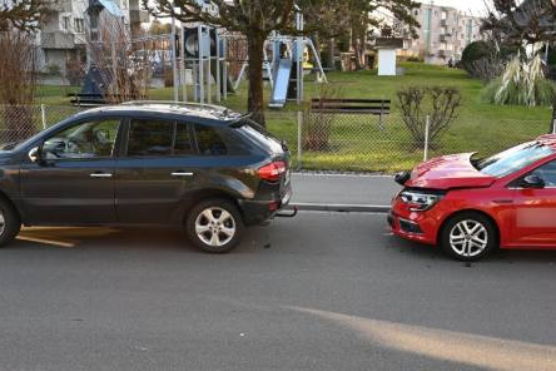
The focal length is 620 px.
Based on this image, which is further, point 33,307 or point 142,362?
point 33,307

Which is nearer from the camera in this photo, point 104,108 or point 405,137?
point 104,108

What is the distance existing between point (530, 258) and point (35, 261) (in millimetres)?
5514

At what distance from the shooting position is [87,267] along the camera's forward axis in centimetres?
675

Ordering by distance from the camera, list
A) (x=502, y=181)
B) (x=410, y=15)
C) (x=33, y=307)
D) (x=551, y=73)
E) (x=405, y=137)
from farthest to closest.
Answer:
(x=410, y=15)
(x=551, y=73)
(x=405, y=137)
(x=502, y=181)
(x=33, y=307)

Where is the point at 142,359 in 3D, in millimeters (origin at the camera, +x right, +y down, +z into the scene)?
(-985, 1271, 4664)

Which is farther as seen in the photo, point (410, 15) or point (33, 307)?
point (410, 15)

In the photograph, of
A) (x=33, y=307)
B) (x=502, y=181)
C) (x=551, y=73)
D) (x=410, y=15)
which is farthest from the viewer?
(x=410, y=15)

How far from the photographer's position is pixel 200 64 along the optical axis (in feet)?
75.3

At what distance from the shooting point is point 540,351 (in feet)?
15.2

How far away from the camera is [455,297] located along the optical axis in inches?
227

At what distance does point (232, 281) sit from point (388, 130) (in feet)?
33.9

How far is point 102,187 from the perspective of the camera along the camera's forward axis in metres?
7.22

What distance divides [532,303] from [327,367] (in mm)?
2335

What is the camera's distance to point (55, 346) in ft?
16.1

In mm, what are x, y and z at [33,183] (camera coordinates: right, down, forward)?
(-2730, -21, 7291)

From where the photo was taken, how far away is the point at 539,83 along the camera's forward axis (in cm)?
2452

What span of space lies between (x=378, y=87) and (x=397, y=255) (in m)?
29.2

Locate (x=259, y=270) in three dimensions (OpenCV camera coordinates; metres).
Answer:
(-0.19, 0.90, 6.66)

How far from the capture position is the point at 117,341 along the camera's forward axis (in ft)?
16.3

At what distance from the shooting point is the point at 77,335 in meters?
5.09

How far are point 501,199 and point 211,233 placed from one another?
3307 millimetres

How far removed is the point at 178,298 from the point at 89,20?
77.8ft
